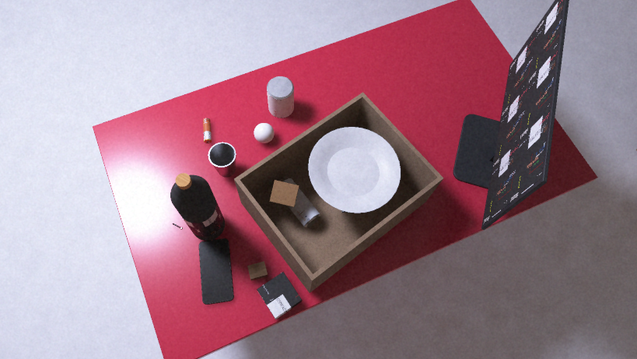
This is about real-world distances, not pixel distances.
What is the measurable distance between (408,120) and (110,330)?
52.68 inches

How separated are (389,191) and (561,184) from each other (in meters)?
0.53

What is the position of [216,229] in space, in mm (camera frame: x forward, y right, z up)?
(1190, -255, -125)

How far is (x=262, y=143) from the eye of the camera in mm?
1349

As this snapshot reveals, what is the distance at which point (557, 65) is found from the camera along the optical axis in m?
1.01

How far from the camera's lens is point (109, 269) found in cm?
187.1

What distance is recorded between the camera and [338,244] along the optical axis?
49.04 inches

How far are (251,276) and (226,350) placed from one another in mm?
737

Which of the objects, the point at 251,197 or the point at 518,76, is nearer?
the point at 251,197

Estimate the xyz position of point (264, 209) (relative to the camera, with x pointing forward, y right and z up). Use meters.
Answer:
(1.273, -0.144, -0.079)

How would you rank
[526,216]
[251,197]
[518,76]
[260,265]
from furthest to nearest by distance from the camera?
[526,216] → [518,76] → [260,265] → [251,197]

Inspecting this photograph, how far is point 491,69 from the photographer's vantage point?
1482 millimetres

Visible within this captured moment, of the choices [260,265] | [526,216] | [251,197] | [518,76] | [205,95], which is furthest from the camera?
[526,216]

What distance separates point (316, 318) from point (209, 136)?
34.73 inches

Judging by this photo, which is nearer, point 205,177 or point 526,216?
point 205,177

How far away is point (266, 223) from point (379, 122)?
392 millimetres

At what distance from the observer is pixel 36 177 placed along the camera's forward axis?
200.1 cm

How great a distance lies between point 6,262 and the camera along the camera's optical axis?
1.86m

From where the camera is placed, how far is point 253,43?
2312 millimetres

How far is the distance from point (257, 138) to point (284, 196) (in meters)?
0.23

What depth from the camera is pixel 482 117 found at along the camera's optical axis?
4.608ft

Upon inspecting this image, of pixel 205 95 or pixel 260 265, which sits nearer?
pixel 260 265

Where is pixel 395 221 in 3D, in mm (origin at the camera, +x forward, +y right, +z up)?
(1198, 192, -105)
